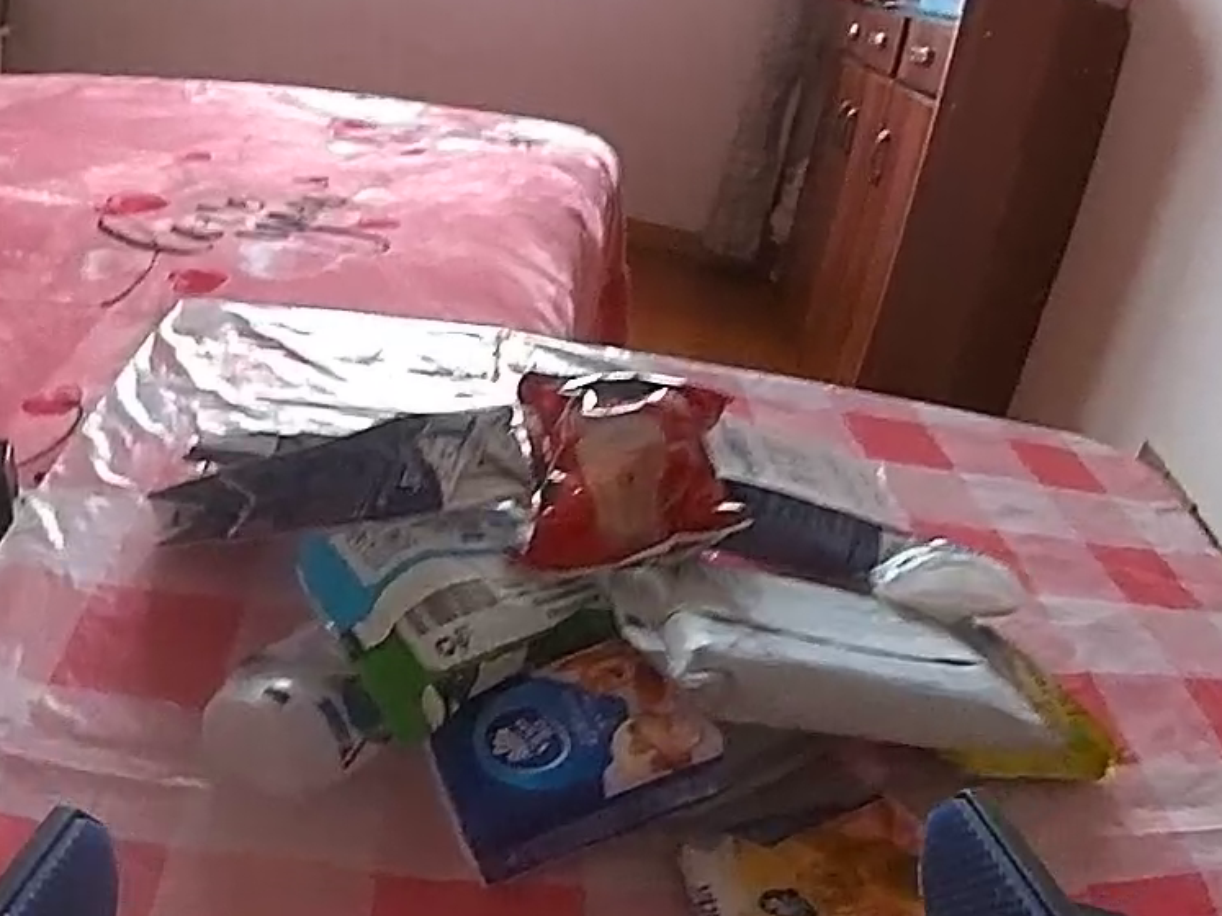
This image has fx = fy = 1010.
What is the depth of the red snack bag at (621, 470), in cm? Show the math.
True size ≈ 5.8 cm
Edge pixels: (533, 473), (715, 468)
Apparent size = sqrt((715 - 533)^2 + (473 - 468)^2) = 182 px
Distance = focal length * true size / apparent size = 1010 * 5.8 / 182 = 32.2 cm
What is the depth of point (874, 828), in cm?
27.7
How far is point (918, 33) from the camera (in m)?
1.572
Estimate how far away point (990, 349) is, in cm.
166.0
